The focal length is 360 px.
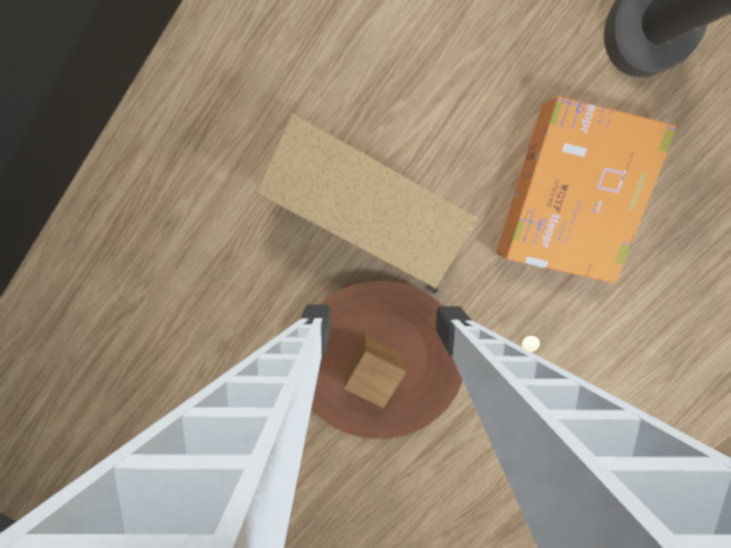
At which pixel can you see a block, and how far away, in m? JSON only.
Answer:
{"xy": [374, 371], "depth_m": 0.386}

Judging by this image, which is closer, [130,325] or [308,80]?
[308,80]

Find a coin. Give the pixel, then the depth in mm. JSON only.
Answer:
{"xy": [530, 343], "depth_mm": 435}

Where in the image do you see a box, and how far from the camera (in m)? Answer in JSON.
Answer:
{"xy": [364, 202], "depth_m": 0.320}

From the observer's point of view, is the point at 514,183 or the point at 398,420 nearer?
the point at 514,183

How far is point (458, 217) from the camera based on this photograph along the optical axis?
0.324 metres

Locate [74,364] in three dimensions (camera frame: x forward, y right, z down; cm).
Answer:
(44.2, -36.2, 11.3)

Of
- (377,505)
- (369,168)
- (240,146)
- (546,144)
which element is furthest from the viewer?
(377,505)

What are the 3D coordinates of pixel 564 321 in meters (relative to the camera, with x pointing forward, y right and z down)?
(0.431, 0.242, 0.058)

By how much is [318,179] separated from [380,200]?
5.9 centimetres

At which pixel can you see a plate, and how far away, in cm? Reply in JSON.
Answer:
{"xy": [400, 330], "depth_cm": 42.9}

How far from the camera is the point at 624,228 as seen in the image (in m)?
0.372

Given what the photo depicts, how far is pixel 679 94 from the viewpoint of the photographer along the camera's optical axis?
0.374 m

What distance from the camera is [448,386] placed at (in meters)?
0.432

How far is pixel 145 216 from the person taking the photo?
0.401 metres

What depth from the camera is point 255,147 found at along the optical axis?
1.262ft

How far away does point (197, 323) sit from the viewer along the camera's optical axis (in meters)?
0.430

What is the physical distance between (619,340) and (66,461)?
2.402 feet

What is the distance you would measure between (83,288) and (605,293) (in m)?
0.619

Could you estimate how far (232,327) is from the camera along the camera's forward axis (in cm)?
43.2

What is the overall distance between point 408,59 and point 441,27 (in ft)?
0.143
